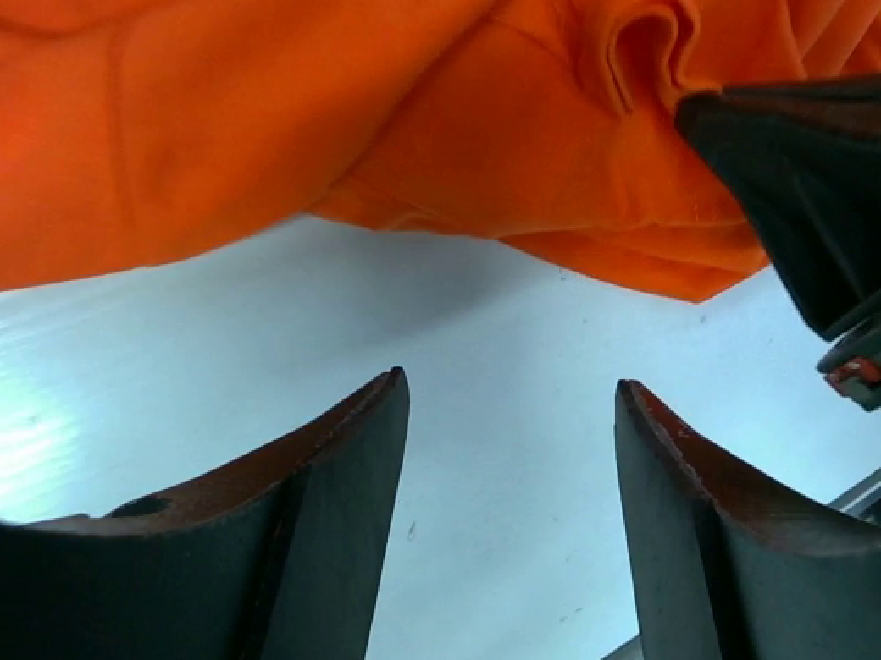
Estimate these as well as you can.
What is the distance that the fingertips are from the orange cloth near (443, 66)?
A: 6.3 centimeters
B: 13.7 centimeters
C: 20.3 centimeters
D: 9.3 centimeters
D
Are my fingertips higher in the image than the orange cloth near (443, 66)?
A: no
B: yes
A
